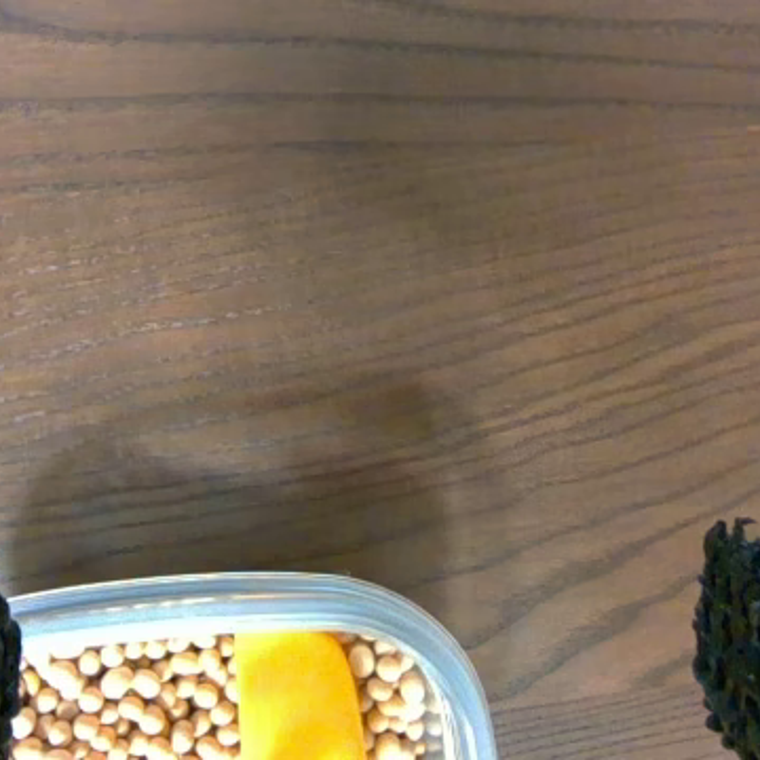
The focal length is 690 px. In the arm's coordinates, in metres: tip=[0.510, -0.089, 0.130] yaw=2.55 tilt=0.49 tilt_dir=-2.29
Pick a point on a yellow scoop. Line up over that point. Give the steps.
Yellow scoop: pixel (296, 687)
Where the gripper would land: (309, 502)
Error right in the picture ≈ -0.005 m
Error up in the picture ≈ -0.038 m
Picture right, in the arm's axes = (cos(yaw), sin(yaw)) = (cos(2.55), sin(2.55)) = (-0.830, 0.558)
Picture up, in the arm's axes = (-sin(yaw), cos(yaw)) = (-0.558, -0.830)
Move = error right · picture right + error up · picture up = -0.005 · (-0.830, 0.558) + (-0.038) · (-0.558, -0.830) = (0.025, 0.029) m
Goal = tip + move = (0.510, -0.089) + (0.025, 0.029) = (0.535, -0.060) m
Distance to move = √(0.025² + 0.029²) = 0.038 m
Already lined up (within 0.02 m)? 0.038 ≥ 0.02, so no
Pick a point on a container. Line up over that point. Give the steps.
Container: pixel (222, 602)
Where the gripper would land: (309, 502)
Error right in the picture ≈ -0.022 m
Error up in the picture ≈ -0.015 m
Picture right, in the arm's axes = (cos(yaw), sin(yaw)) = (cos(2.55), sin(2.55)) = (-0.830, 0.558)
Picture up, in the arm's axes = (-sin(yaw), cos(yaw)) = (-0.558, -0.830)
Move = error right · picture right + error up · picture up = -0.022 · (-0.830, 0.558) + (-0.015) · (-0.558, -0.830) = (0.027, 0.000) m
Goal = tip + move = (0.510, -0.089) + (0.027, 0.000) = (0.537, -0.089) m
Distance to move = √(0.027² + 0.000²) = 0.027 m
Already lined up (within 0.02 m)? 0.027 ≥ 0.02, so no
